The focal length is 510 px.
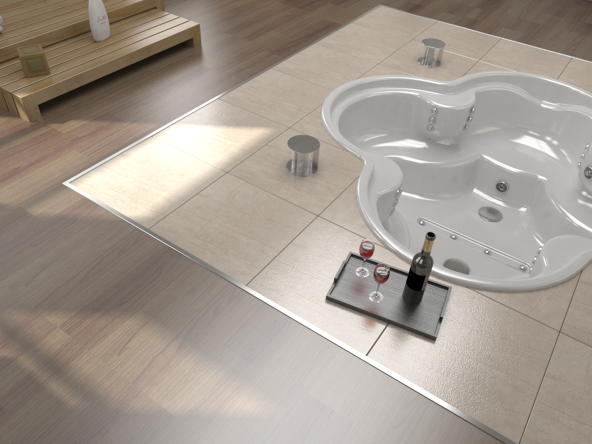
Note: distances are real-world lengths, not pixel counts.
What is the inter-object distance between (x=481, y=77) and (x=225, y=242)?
2.14 m

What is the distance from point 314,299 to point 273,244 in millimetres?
317

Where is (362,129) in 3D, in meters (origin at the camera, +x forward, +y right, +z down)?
(3.26, 0.42, -0.59)

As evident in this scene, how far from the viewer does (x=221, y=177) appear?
2.34 metres

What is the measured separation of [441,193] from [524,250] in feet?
2.02

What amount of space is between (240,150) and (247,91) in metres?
0.61

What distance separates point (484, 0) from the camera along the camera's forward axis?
4.36 metres

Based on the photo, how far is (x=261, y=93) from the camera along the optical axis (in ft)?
9.69

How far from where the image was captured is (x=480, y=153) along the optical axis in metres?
3.31

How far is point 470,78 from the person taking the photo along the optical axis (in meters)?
3.19

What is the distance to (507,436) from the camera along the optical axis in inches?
58.6

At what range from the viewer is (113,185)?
226 centimetres

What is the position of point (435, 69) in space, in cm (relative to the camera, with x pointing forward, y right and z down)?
(331, 90, -99)

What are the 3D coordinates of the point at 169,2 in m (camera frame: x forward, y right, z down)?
(3.96, -0.98, -1.70)

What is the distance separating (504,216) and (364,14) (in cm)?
190

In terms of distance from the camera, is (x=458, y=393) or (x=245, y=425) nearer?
(x=245, y=425)

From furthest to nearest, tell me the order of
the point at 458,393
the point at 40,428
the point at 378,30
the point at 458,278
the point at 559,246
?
1. the point at 378,30
2. the point at 559,246
3. the point at 458,278
4. the point at 458,393
5. the point at 40,428

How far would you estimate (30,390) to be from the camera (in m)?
1.52

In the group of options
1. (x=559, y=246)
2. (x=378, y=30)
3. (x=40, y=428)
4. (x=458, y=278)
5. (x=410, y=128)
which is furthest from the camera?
(x=378, y=30)

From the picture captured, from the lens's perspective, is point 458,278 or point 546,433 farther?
point 458,278

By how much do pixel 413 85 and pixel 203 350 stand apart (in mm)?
2222

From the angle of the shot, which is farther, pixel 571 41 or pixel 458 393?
pixel 571 41

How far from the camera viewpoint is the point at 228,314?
1.77m
